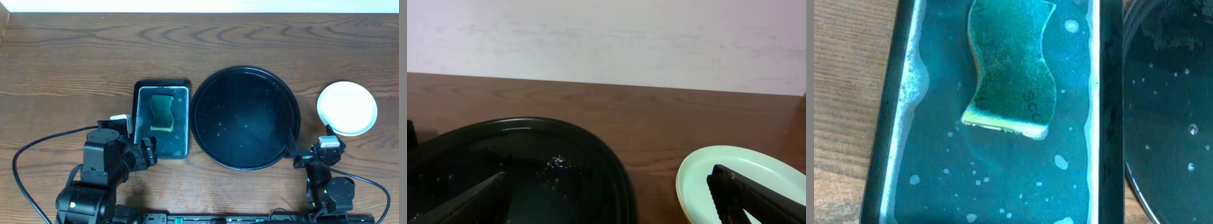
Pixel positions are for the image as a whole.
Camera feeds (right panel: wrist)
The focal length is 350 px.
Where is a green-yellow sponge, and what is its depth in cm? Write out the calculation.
Location: (1008, 59)
Edge pixels: (974, 60), (1047, 64)
Apparent span = sqrt((1047 - 974)**2 + (64 - 60)**2) = 73 px
Real span ~ 6.1 cm
Distance from the camera = focal length * real span / apparent span = 350 * 6.1 / 73 = 29.2 cm
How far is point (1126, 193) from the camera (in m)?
0.314
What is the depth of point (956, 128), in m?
0.280
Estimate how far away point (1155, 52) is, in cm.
35.1
